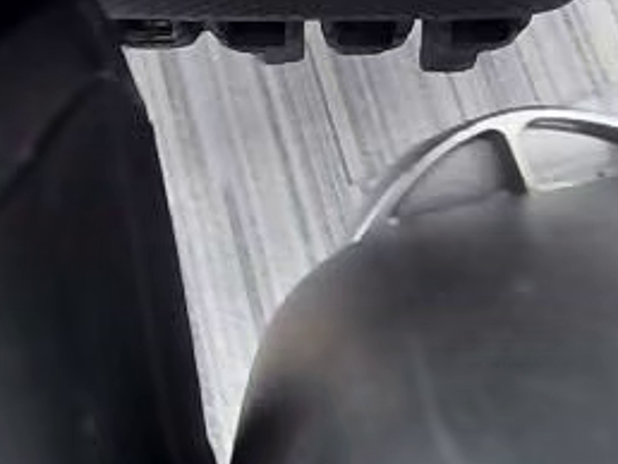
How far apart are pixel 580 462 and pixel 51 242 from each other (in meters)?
0.037

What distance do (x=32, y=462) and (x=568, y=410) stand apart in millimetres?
37

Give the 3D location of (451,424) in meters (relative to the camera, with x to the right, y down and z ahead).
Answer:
(0.011, 0.015, 0.059)

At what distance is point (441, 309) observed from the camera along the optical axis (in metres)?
0.076

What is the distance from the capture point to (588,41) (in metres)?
0.575

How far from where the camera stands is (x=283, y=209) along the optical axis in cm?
62.7

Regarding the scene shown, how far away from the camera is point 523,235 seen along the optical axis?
89 millimetres

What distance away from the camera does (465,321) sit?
0.070 meters

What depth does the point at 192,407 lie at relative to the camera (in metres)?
0.057

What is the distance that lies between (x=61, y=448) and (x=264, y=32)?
0.081 metres

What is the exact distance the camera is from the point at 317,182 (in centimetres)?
62.2

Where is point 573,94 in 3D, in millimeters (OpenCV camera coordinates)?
(206, -108, 574)

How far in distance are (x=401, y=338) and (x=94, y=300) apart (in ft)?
0.128

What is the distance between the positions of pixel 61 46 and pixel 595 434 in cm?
4.4

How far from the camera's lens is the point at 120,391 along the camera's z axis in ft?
0.147

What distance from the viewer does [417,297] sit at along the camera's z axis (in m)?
0.084

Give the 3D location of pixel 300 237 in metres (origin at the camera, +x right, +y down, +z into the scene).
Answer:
(-0.008, 0.005, 0.620)
